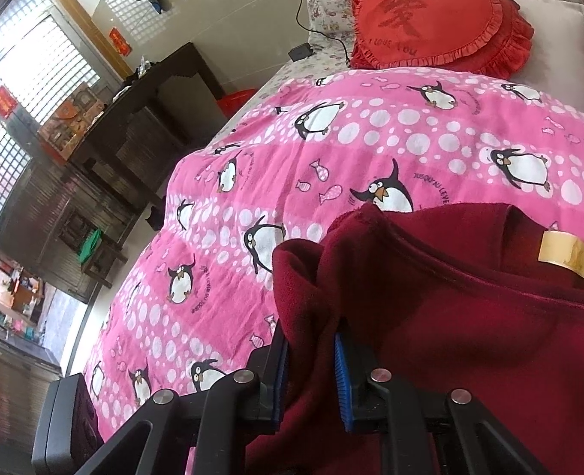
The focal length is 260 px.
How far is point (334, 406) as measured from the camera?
0.101 metres

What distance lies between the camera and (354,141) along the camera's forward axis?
0.666 feet

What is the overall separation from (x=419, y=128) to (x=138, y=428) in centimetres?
24.2

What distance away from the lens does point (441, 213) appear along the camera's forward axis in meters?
0.129

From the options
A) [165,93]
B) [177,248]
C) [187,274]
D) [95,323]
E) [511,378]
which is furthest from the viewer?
[165,93]

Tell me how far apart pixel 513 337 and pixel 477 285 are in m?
0.034

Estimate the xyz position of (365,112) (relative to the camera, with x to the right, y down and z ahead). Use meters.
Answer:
(0.063, -0.112, 0.209)

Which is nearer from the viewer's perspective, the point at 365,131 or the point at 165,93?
the point at 365,131

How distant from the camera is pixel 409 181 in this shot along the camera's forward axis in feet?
0.548

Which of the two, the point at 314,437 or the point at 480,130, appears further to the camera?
the point at 480,130

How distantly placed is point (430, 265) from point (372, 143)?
11.8cm

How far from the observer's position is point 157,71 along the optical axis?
111.9 centimetres

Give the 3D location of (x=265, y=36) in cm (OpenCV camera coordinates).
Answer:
(-15.2, -98.3, 101.2)

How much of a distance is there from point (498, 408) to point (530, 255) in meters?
0.081

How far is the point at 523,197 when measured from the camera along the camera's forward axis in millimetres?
120

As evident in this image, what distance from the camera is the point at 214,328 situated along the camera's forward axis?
0.732 ft

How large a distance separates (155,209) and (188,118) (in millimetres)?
840

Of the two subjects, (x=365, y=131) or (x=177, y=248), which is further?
(x=177, y=248)

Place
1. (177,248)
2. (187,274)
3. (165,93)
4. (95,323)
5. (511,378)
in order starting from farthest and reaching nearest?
(165,93) → (95,323) → (177,248) → (187,274) → (511,378)

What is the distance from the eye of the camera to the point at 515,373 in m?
0.082

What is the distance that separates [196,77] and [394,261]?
5.784ft

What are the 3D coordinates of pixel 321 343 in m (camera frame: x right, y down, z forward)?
(0.012, 0.043, 0.102)

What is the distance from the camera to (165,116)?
186.3 centimetres
